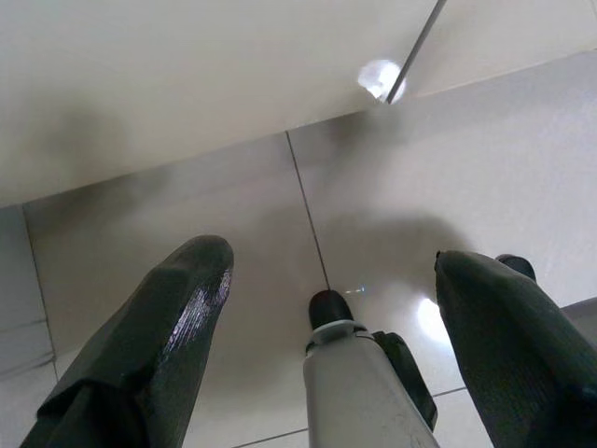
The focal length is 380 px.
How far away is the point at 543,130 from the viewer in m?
0.64

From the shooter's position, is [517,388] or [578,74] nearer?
[517,388]

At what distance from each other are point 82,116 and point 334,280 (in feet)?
1.46

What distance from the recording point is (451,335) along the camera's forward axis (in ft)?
0.31

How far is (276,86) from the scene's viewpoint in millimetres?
411

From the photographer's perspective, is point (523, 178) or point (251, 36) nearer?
point (251, 36)

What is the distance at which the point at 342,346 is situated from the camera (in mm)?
298

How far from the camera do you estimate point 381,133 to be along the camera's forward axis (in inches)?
25.63

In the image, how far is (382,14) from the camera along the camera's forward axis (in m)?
0.32

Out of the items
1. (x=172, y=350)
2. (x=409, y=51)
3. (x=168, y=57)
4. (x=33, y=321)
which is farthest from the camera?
(x=33, y=321)

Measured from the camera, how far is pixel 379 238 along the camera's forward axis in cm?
65.2

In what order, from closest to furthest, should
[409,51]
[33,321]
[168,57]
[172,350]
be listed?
[172,350] → [168,57] → [409,51] → [33,321]

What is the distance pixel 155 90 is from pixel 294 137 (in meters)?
0.34

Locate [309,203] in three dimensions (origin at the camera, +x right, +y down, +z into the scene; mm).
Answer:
(14, -34, 658)

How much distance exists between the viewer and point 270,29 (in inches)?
11.81

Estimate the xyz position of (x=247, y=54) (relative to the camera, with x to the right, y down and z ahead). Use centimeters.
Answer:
(-4.7, -14.7, 32.9)

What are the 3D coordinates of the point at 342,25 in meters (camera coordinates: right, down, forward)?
(0.036, -0.170, 0.325)

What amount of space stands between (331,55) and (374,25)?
52mm

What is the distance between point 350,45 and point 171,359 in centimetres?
36.3

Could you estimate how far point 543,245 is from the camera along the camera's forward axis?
2.115 ft

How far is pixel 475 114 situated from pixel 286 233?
0.39 m

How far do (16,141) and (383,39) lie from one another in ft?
1.23

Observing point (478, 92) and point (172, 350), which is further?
point (478, 92)
